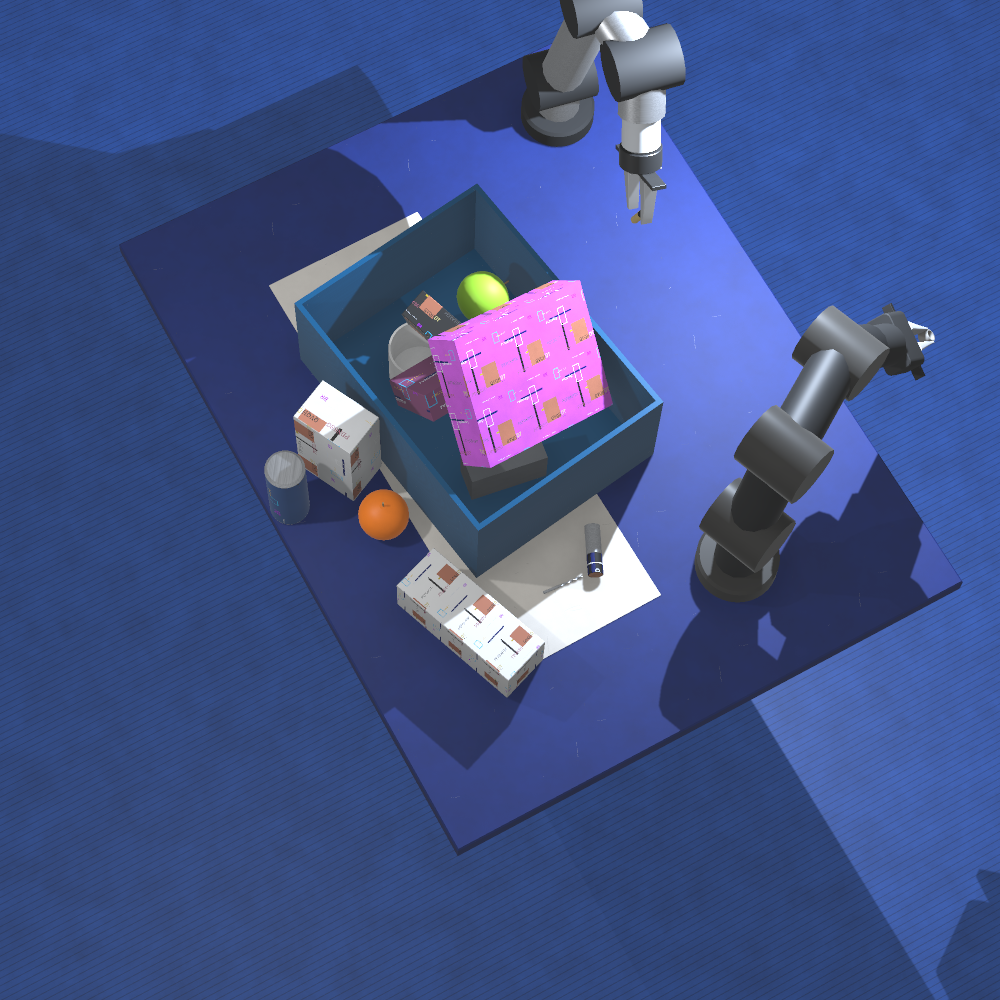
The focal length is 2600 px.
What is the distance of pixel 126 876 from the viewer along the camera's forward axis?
166.32 inches

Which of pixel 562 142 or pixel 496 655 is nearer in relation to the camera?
pixel 496 655

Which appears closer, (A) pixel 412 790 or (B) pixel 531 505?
(B) pixel 531 505

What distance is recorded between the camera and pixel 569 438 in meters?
3.52

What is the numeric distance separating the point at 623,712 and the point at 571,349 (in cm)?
47.6

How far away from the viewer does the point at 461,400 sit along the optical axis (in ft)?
10.78

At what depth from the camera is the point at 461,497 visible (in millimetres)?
3488

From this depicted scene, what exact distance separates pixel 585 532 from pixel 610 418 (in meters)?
0.18

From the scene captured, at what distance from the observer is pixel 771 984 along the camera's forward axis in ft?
13.72

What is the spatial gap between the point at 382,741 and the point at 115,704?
45.0cm

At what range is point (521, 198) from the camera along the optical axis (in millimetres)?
3667

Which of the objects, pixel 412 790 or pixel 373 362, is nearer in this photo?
pixel 373 362

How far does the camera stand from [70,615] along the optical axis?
4.39 meters

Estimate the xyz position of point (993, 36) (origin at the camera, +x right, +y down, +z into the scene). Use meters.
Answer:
(0.923, -0.867, 4.868)

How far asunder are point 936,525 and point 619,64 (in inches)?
60.07

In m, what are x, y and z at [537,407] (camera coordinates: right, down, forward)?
(0.048, -0.119, 3.341)

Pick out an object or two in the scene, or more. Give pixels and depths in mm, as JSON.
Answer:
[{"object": "battery", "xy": [593, 550], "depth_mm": 3444}, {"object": "can", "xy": [287, 487], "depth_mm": 3351}]

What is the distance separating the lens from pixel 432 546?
11.362 ft
